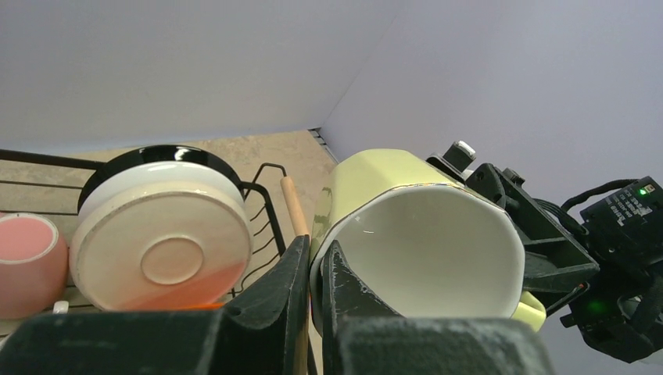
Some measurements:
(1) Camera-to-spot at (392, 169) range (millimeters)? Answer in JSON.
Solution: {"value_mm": 141}
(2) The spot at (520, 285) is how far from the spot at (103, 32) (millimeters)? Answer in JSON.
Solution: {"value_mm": 570}
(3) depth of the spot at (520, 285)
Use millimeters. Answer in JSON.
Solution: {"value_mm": 133}
